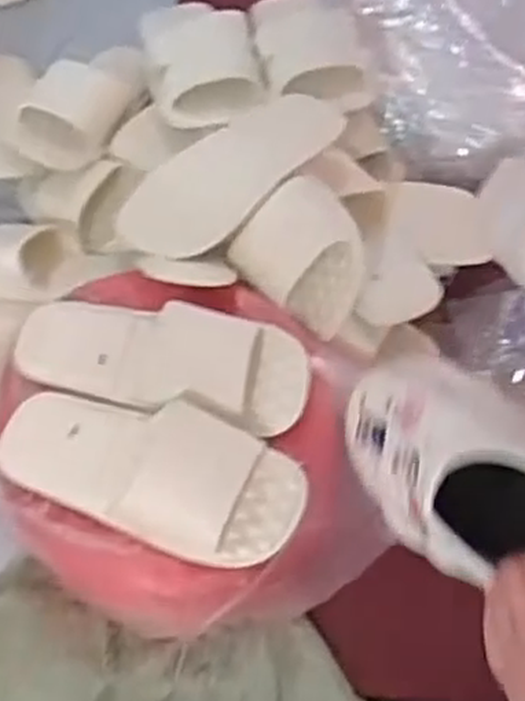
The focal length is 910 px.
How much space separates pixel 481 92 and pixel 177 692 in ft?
2.221

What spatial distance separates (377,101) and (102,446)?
491 mm

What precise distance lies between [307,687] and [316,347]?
10.84 inches

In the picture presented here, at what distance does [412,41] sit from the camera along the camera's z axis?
3.325 ft

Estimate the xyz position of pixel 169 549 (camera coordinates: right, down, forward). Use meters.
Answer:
(-0.067, 0.143, 0.645)

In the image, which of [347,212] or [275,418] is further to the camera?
[347,212]

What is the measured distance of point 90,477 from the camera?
0.678 metres

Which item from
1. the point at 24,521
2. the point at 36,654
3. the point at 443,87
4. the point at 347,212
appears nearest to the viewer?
the point at 24,521

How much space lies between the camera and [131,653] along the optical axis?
75.2 cm

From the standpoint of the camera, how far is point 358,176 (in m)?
0.857

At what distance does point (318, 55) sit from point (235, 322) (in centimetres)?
39.9

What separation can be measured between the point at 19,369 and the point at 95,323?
7.2 cm

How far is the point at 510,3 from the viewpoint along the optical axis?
41.75 inches

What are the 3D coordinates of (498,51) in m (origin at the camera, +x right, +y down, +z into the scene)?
(0.256, -0.324, 1.010)

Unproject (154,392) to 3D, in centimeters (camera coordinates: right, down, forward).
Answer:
(-8.6, 3.4, 71.9)

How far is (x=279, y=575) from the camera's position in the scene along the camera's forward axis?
657 mm

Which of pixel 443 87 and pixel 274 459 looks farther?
pixel 443 87

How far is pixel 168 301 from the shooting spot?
74.9cm

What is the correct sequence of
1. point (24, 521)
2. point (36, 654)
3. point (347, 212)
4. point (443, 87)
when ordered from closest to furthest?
point (24, 521)
point (36, 654)
point (347, 212)
point (443, 87)

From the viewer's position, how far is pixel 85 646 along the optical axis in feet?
2.448

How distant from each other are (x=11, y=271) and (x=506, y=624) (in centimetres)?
58.2

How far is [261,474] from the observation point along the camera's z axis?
0.675 m

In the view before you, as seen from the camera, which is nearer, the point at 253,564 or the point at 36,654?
the point at 253,564
